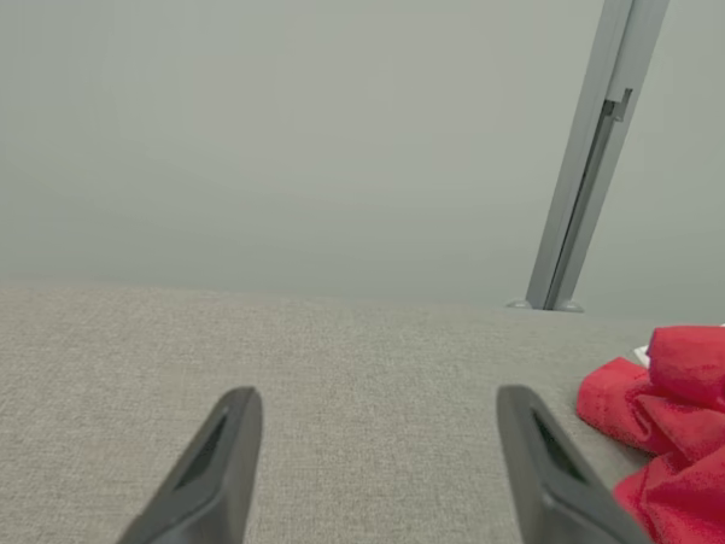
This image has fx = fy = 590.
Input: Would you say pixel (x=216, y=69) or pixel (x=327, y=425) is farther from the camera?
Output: pixel (x=216, y=69)
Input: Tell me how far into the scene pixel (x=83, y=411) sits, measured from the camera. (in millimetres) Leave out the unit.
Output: 279
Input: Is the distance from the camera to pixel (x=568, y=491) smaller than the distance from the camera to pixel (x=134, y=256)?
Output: yes
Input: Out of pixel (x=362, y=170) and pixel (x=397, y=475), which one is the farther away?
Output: pixel (x=362, y=170)
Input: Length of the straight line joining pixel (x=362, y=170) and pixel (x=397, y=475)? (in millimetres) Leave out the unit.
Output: 473
